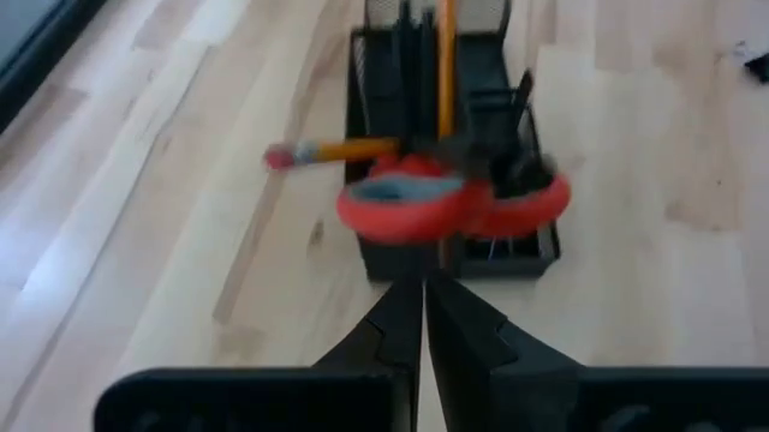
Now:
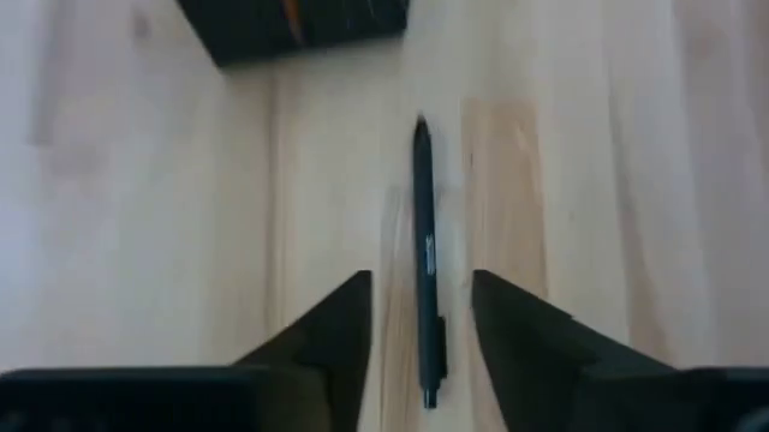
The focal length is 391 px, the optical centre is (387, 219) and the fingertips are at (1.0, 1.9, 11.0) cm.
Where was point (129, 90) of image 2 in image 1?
[294, 289]
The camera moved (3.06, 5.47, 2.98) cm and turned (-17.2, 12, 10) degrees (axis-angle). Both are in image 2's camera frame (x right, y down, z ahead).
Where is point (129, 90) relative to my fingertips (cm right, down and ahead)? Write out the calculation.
In image 1: (294, 289)
Lens distortion: small
Corrected for the turn = (294, 289) rotated by (17.2, -12, -10) degrees = (208, 195)
Shift in y = 195 - 90 = 105 px
Pixels from centre = 195 - 219 = -24 px
Depth = (focal length * move down - pixels from centre * move ahead) / shift = (391 * 5.47 - (-24) * 2.98) / 105 = (2138.77 - (-71.52)) / 105 = 2210.29 / 105 = 21.1 cm
Right of the camera ~ -14.2 cm
Down from the camera ~ -7.0 cm
Offset = (right, down, depth) - fingertips = (-14.2, -7.0, 21.1) - (1.0, 1.9, 11.0) = (-15.2, -8.9, 10.1) cm
Between the fingers? no
